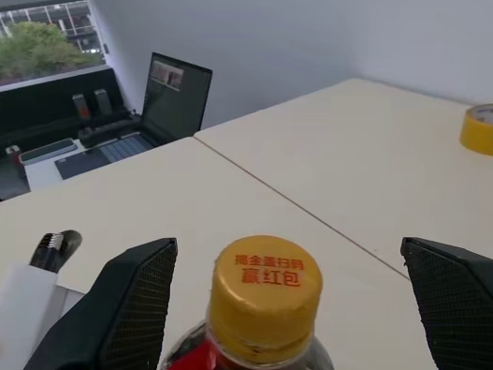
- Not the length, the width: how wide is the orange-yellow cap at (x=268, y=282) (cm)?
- 2.7 cm
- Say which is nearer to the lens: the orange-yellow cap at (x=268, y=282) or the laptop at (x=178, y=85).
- the orange-yellow cap
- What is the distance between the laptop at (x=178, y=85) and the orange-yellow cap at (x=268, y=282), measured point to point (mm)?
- 874 mm
